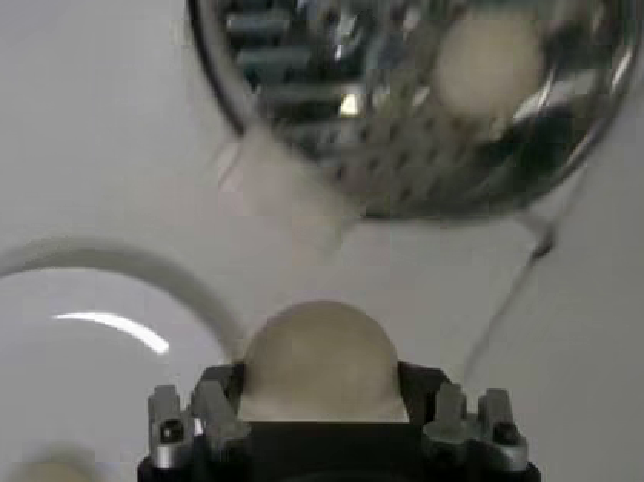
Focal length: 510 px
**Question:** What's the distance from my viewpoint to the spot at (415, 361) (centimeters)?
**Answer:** 57.0 cm

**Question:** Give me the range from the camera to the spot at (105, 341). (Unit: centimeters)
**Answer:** 44.2 cm

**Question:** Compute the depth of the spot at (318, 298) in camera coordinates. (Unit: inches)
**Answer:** 20.6 in

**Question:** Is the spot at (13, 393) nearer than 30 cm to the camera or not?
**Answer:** nope

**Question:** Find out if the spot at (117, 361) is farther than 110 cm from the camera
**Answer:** nope

